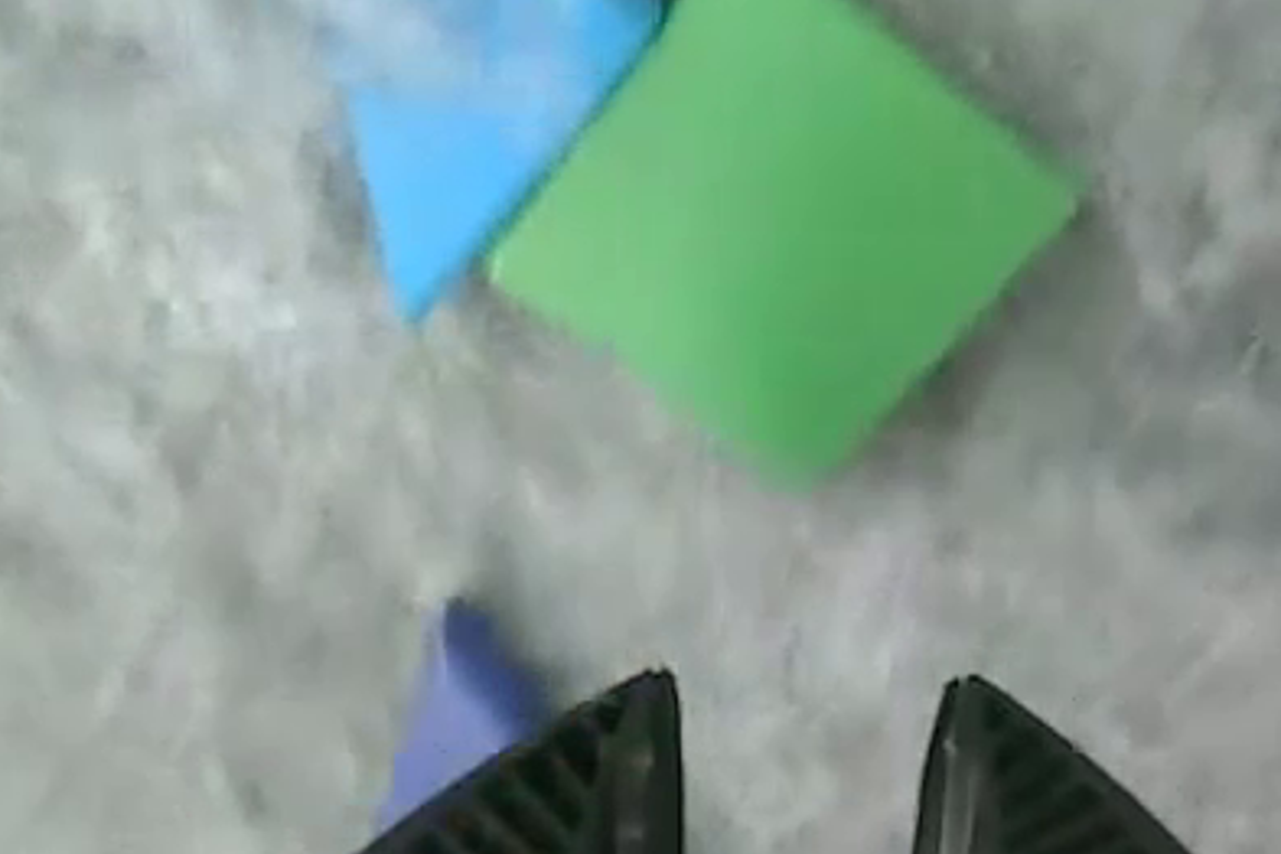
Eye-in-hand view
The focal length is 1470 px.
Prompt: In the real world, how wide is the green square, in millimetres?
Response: 35 millimetres

